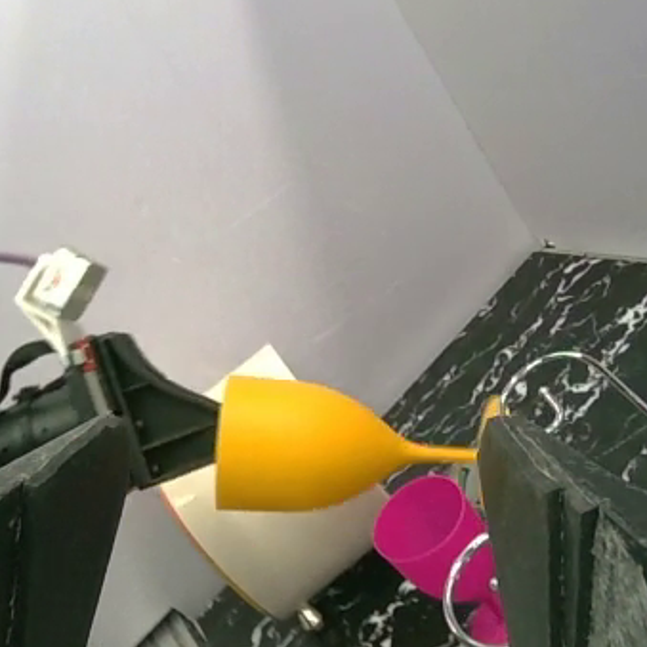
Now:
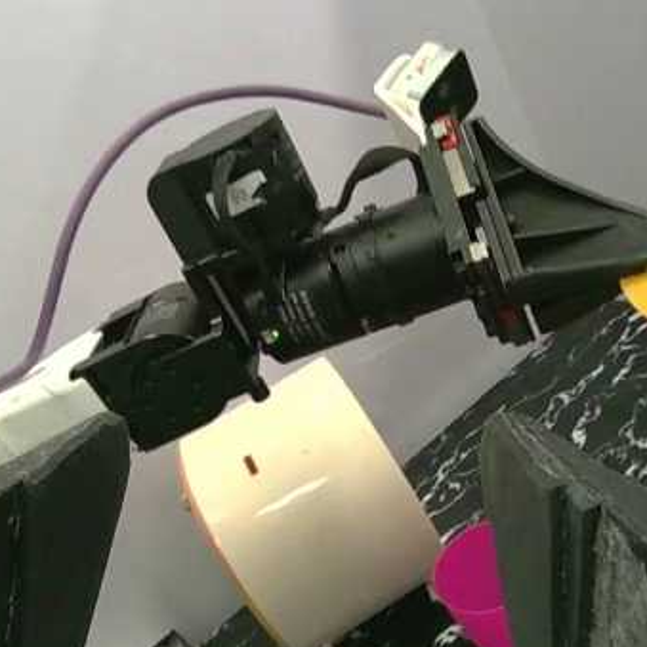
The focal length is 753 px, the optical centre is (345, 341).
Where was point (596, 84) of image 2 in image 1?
[502, 56]
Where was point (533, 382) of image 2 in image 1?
[480, 341]
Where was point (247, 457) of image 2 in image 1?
hidden
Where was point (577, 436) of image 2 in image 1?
[519, 388]
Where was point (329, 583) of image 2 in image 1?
[292, 549]
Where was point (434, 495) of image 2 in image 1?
hidden
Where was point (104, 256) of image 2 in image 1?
hidden
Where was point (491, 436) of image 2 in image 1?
on the gripper
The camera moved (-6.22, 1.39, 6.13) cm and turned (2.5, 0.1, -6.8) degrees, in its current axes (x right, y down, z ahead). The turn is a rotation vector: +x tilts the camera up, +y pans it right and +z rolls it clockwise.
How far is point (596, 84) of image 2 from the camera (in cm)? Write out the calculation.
Match in image 1: (502, 56)
Lens distortion: small
Without the rotation = (502, 56) rotated by (-2.5, -0.1, 6.8) degrees = (529, 113)
Disparity in x = 529 - 596 = -67 px
Pixels from centre = 529 - 345 = 184 px
Depth = (focal length * move right - pixels from centre * move ahead) / disparity = (753 * (-6.22) - 184 * 6.13) / (-67) = (-4683.66 - 1127.92) / (-67) = -5811.58 / (-67) = 86.7 cm
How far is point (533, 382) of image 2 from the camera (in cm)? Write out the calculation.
Match in image 1: (480, 341)
Lens distortion: small
Without the rotation = (480, 341) rotated by (-2.5, -0.1, 6.8) degrees = (476, 390)
Disparity in x = 476 - 533 = -57 px
Pixels from centre = 476 - 345 = 131 px
Depth = (focal length * move right - pixels from centre * move ahead) / disparity = (753 * (-6.22) - 131 * 6.13) / (-57) = (-4683.66 - 803.03) / (-57) = -5486.69 / (-57) = 96.3 cm
